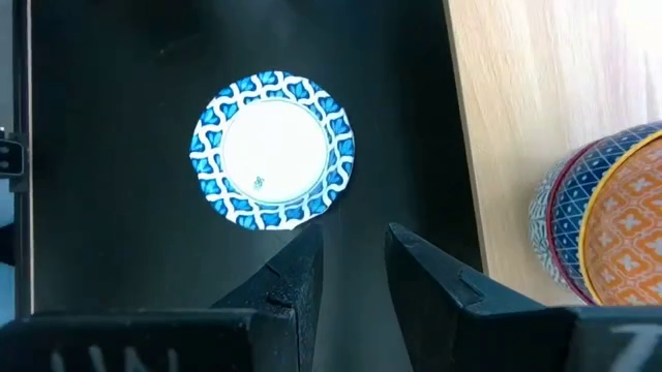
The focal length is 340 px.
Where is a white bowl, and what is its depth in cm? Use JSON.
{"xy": [271, 150], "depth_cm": 42.2}
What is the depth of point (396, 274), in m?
0.092
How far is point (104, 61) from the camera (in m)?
0.449
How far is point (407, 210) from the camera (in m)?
0.415
